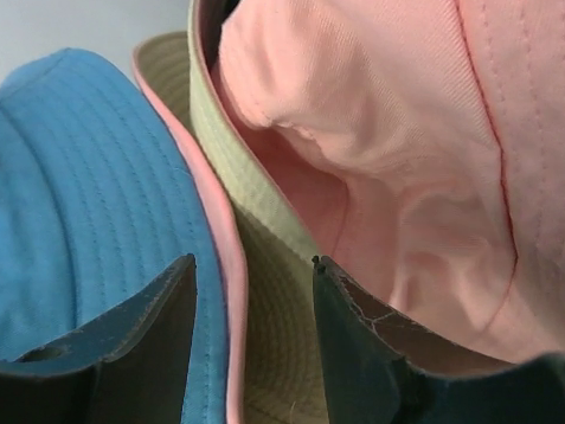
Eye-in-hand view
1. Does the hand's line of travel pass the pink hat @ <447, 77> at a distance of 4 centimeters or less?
No
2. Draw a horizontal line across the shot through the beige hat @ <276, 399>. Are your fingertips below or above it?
Above
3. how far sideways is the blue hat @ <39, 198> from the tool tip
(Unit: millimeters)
Left by 83 millimeters
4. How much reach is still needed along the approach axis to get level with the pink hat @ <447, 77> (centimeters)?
Around 0.6 centimeters
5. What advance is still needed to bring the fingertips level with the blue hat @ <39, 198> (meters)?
Around 0.037 meters
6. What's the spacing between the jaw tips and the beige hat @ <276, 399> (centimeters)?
Around 5.2 centimeters
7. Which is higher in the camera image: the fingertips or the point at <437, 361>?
The fingertips
